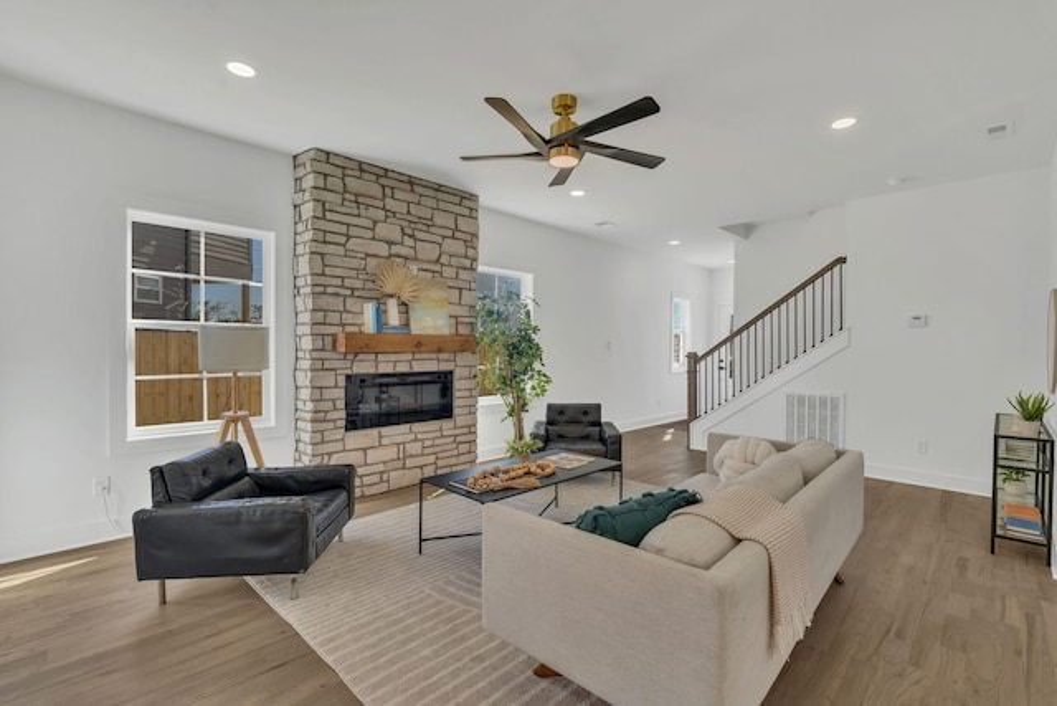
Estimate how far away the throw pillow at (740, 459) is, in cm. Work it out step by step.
Opposite edges: (715, 473), (770, 442)
Actual size ≈ 40.0 cm
Size in pixels = √((770 - 715)² + (473 - 442)²) = 63 px
Focal length ≈ 500 px
Distance from the camera = focal length · actual size / size in pixels = 500 · 40.0 / 63 = 317.5 cm
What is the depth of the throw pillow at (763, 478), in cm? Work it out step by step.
Opposite edges: (730, 486), (790, 448)
Actual size ≈ 31.9 cm
Size in pixels = √((790 - 730)² + (486 - 448)²) = 71 px
Distance from the camera = focal length · actual size / size in pixels = 500 · 31.9 / 71 = 224.6 cm
